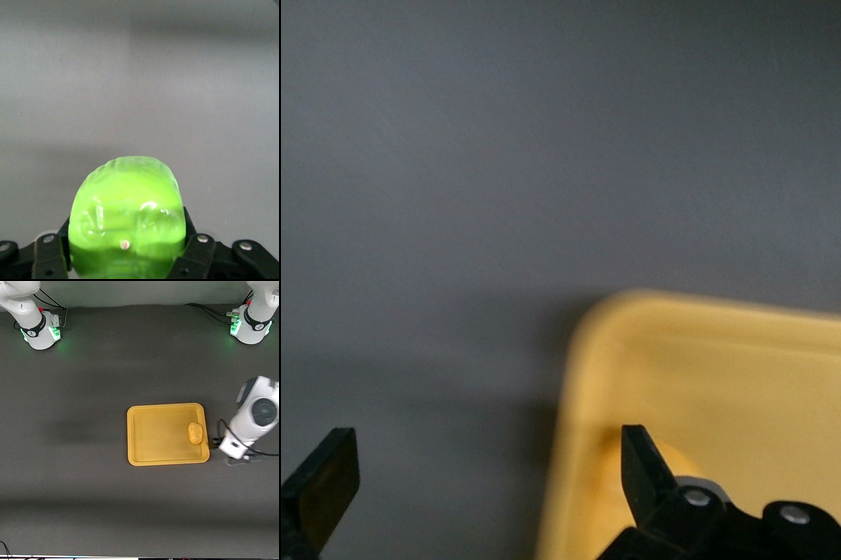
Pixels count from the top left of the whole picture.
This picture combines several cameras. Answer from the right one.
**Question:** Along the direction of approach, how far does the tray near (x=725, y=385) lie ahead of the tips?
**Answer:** 9.5cm

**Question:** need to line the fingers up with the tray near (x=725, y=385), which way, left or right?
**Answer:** right

